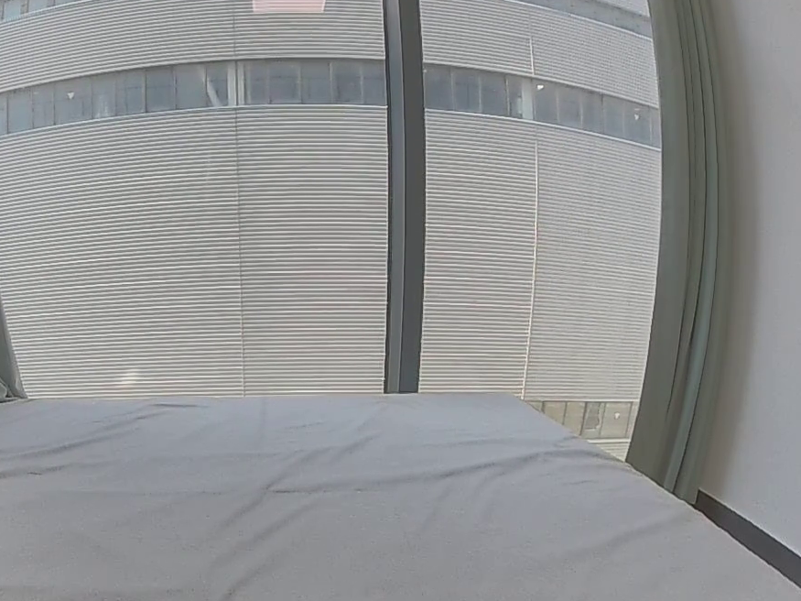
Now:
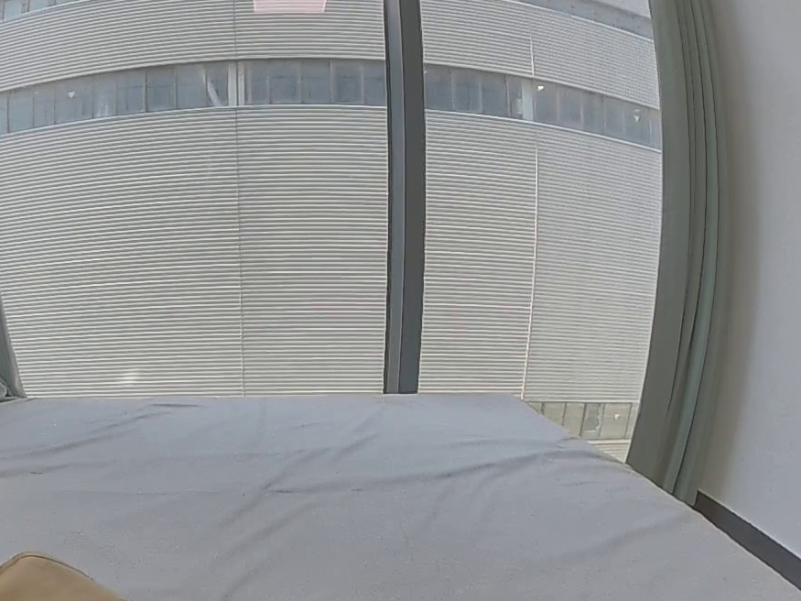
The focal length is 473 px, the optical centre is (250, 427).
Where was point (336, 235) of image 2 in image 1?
[336, 235]
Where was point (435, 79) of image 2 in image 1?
[435, 78]
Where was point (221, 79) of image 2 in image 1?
[221, 79]
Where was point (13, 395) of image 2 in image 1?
[14, 395]
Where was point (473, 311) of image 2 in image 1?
[474, 312]
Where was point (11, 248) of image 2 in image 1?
[12, 249]
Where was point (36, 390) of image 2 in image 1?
[37, 390]
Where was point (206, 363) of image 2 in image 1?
[207, 363]
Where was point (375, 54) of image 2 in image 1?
[375, 54]
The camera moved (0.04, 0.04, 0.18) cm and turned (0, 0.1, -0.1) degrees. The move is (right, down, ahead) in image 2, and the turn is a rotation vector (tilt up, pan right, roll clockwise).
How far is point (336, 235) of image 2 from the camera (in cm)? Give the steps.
Same point in image 1: (336, 235)
Lens distortion: too large to triangulate
Depth ≈ 145.6 cm
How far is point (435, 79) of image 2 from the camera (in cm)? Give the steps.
Same point in image 1: (435, 78)
Lens distortion: too large to triangulate
Depth ≈ 119.6 cm
